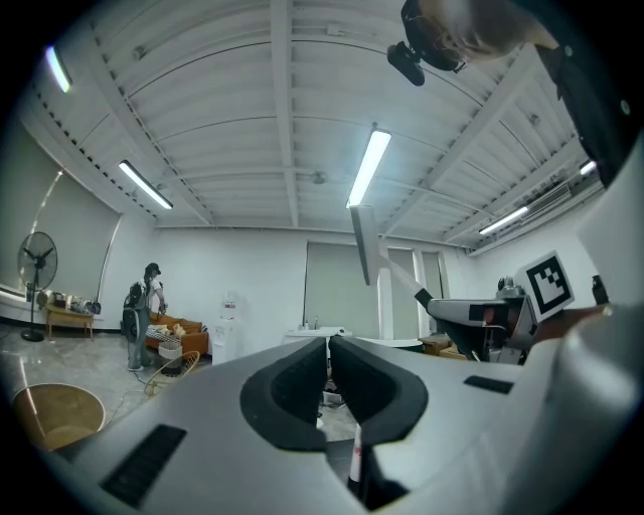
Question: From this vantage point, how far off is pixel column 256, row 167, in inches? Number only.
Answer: 67.1

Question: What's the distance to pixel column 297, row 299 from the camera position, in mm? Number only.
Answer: 2700

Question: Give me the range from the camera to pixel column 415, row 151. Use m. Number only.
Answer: 1.378

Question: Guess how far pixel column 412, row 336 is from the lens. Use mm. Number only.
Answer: 2731

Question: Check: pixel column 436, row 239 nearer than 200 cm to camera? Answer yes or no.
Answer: No

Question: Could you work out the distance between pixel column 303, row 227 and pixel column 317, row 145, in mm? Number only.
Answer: 1593

